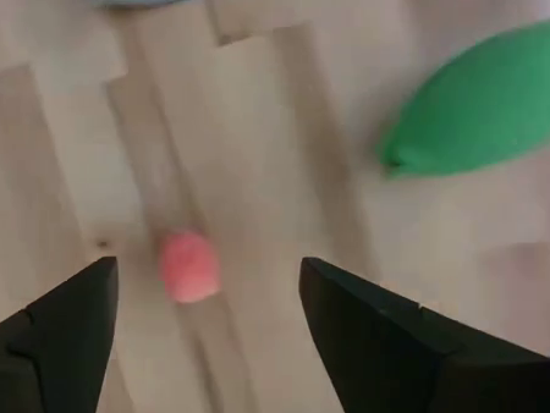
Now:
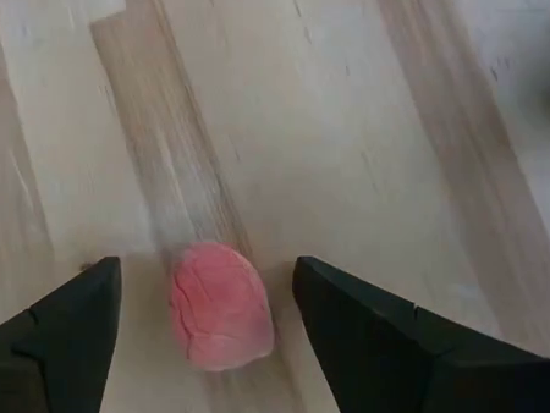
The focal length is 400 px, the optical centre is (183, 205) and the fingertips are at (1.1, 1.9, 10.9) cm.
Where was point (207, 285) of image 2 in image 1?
[181, 256]
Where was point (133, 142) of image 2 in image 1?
[133, 162]
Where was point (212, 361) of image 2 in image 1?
[184, 297]
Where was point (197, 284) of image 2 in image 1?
[175, 255]
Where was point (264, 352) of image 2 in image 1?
[213, 292]
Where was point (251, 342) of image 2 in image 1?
[206, 286]
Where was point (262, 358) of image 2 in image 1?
[212, 295]
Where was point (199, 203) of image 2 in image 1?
[173, 200]
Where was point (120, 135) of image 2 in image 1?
[124, 158]
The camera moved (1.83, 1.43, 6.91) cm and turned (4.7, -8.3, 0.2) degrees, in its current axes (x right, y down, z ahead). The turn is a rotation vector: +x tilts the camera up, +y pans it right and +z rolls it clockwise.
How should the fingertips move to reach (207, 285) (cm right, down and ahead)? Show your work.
Match in image 1: (181, 256)
Lens distortion: small
Corrected for the turn = (181, 256) rotated by (-4.7, 8.3, -0.2) degrees = (240, 290)
Disparity in x = 240 - 207 = 33 px
Pixels from centre = 240 - 183 = 57 px
Depth = (focal length * move right - pixels from centre * move ahead) / disparity = (400 * 1.83 - 57 * 6.91) / 33 = (732 - 393.87) / 33 = 338.13 / 33 = 10.2 cm
Right of the camera = (x - centre x) * depth / focal length = (207 - 183) * 10.2 / 400 = 0.6 cm
Down from the camera = (y - centre y) * depth / focal length = (285 - 205) * 10.2 / 400 = 2.0 cm
Offset = (right, down, depth) - fingertips = (0.6, 2.0, 10.2) - (1.1, 1.9, 10.9) = (-0.5, 0.1, -0.7) cm
Would the fingertips close on that exact spot? yes
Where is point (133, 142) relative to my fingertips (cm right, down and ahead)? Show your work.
Match in image 1: (133, 162)
Lens distortion: small
Corrected for the turn = (133, 162) rotated by (-4.7, 8.3, -0.2) degrees = (191, 195)
Disparity in x = 191 - 133 = 58 px
Pixels from centre = 191 - 183 = 8 px
Depth = (focal length * move right - pixels from centre * move ahead) / disparity = (400 * 1.83 - 8 * 6.91) / 58 = (732 - 55.28) / 58 = 676.72 / 58 = 11.7 cm
Right of the camera = (x - centre x) * depth / focal length = (133 - 183) * 11.7 / 400 = -1.5 cm
Down from the camera = (y - centre y) * depth / focal length = (142 - 205) * 11.7 / 400 = -1.8 cm
Offset = (right, down, depth) - fingertips = (-1.5, -1.8, 11.7) - (1.1, 1.9, 10.9) = (-2.6, -3.7, 0.8) cm
Would the fingertips close on that exact spot? no
